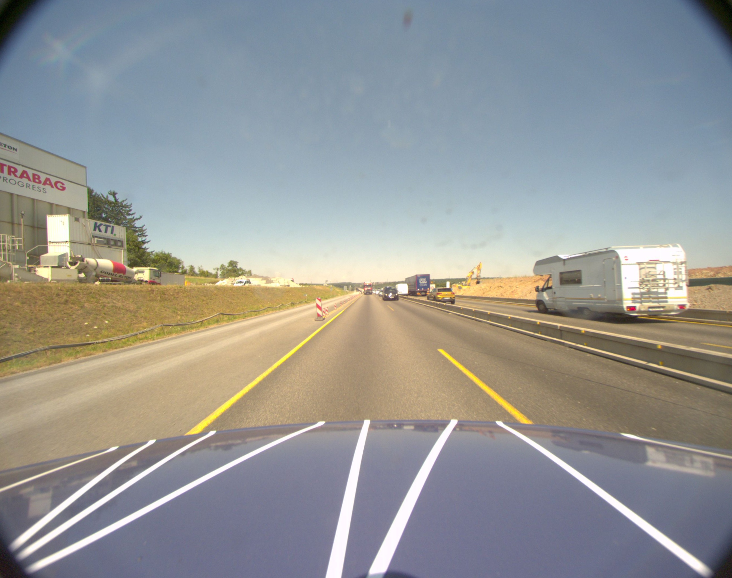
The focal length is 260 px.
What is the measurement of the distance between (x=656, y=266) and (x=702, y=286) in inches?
49.9

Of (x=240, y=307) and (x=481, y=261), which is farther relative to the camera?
(x=481, y=261)

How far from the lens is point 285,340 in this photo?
8.89m

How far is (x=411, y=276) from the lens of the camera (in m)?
45.7

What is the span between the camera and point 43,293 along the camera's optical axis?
35.7 ft

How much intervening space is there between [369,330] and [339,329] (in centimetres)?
143

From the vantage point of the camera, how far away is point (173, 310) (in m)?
16.0

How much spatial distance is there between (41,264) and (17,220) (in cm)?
460

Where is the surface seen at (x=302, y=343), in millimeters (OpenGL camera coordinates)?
(-2104, -1663, -8272)

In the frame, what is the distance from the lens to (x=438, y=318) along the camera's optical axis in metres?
13.6

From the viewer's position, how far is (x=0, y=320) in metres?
8.85

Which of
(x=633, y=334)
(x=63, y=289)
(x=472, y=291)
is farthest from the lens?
(x=472, y=291)

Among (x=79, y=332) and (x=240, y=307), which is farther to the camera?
(x=240, y=307)

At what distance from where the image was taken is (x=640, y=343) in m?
6.91

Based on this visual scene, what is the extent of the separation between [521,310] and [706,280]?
8.27 meters

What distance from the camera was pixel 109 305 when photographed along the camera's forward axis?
41.9 feet

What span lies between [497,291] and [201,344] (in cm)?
3519

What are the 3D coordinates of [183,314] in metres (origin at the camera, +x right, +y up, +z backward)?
(-11.65, -1.43, -16.30)

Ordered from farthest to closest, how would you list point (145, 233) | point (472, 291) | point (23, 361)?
point (145, 233), point (472, 291), point (23, 361)

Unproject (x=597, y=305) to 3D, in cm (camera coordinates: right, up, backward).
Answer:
(911, -54, -1017)

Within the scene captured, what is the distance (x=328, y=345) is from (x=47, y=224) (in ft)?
135

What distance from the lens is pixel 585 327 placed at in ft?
31.3

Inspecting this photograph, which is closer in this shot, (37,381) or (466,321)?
(37,381)
